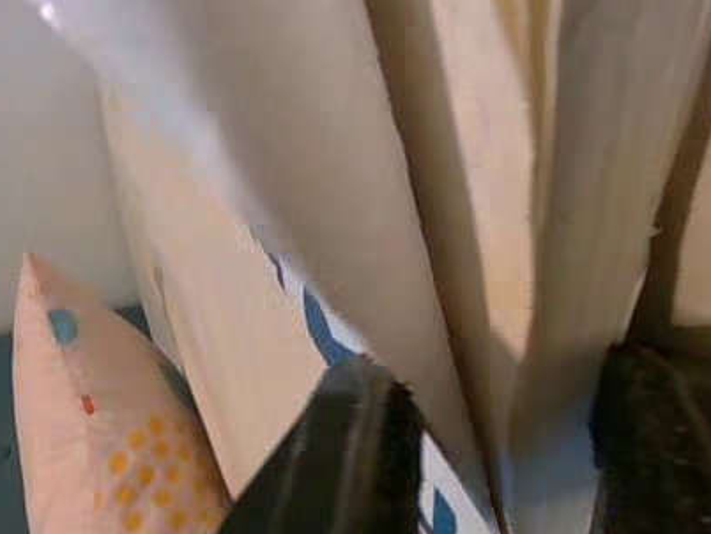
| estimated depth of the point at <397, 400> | 7.8 cm |
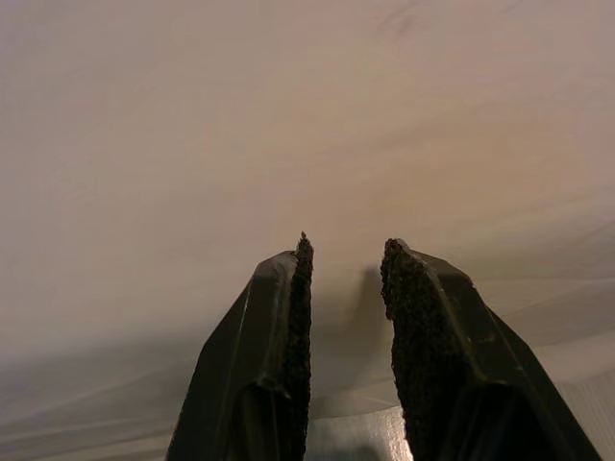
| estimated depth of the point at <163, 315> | 12.8 cm |
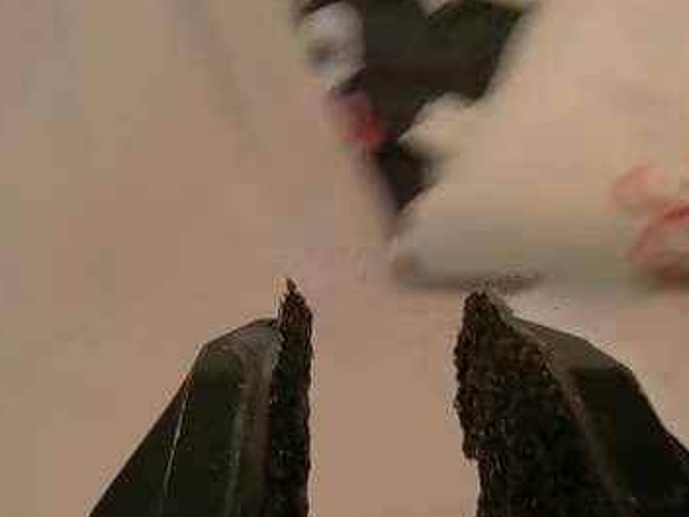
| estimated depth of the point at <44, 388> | 43.2 cm |
